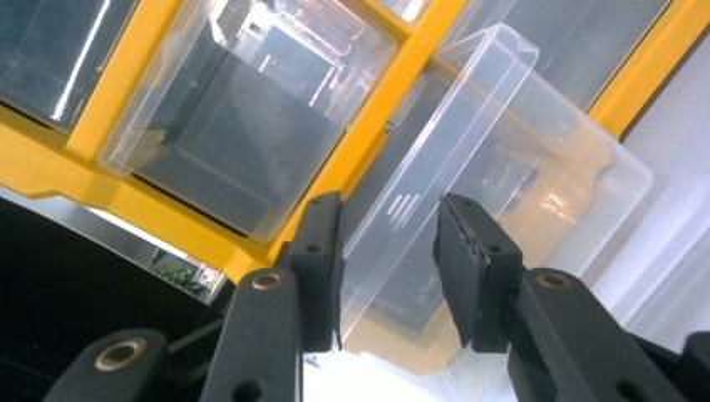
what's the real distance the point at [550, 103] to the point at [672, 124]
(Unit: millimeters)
112 millimetres.
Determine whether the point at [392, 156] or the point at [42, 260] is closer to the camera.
The point at [392, 156].
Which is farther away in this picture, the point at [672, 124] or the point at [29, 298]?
The point at [29, 298].
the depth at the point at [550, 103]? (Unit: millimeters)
98 millimetres.
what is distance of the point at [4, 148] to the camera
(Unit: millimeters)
140 millimetres.
